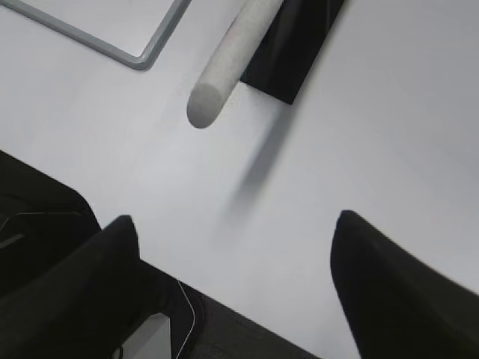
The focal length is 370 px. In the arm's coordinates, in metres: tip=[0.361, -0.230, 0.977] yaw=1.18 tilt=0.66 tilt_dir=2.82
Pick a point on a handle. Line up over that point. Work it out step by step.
Handle: pixel (228, 63)
Going straight down, the gripper lands at: (245, 247)
Gap right in the picture: about -0.005 m
Gap up in the picture: about 0.091 m
Picture right, in the arm's axes = (cos(yaw), sin(yaw)) = (cos(1.18), sin(1.18)) = (0.381, 0.925)
Picture up, in the arm's axes = (-sin(yaw), cos(yaw)) = (-0.925, 0.381)
Move = gap right * picture right + gap up * picture up = -0.005 * (0.381, 0.925) + 0.091 * (-0.925, 0.381) = (-0.086, 0.030) m
Goal = tip + move = (0.361, -0.230) + (-0.086, 0.030) = (0.275, -0.200) m
Length of the move = sqrt((-0.086)^2 + 0.030^2) = 0.091 m
Lined up before moving (within 0.02 m)? 0.091 >= 0.02, so no
